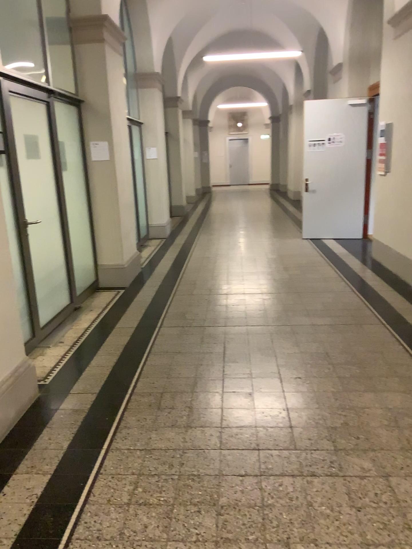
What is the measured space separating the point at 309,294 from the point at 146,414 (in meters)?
2.69

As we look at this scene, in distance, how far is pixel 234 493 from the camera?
6.90 ft

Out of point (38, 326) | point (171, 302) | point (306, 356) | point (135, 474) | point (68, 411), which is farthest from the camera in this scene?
point (171, 302)

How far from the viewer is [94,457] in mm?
2385

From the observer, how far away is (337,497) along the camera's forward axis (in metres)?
2.05

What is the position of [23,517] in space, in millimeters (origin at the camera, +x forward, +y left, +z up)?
(1997, 797, -1091)

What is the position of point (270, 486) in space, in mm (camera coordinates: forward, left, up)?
(2133, -306, -1025)

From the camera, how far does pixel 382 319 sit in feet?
13.7

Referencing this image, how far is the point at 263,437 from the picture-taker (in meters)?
2.51

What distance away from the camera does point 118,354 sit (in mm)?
3656

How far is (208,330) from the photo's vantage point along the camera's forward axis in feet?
13.4

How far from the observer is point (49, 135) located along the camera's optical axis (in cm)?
423

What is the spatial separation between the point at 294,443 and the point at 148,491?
812 mm

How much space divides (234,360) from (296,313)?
1169mm

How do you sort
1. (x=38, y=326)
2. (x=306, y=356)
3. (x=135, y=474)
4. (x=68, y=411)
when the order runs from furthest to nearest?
(x=38, y=326)
(x=306, y=356)
(x=68, y=411)
(x=135, y=474)

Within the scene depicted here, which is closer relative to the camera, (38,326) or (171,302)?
(38,326)

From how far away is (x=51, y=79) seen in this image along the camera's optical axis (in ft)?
14.2

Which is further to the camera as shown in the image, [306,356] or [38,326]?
[38,326]

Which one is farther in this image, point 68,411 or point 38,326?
point 38,326

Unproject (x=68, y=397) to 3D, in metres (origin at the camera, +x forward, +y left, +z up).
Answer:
(3.00, 0.90, -0.85)

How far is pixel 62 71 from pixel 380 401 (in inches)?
164

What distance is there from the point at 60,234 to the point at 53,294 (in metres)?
0.61

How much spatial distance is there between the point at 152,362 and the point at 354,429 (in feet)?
5.13
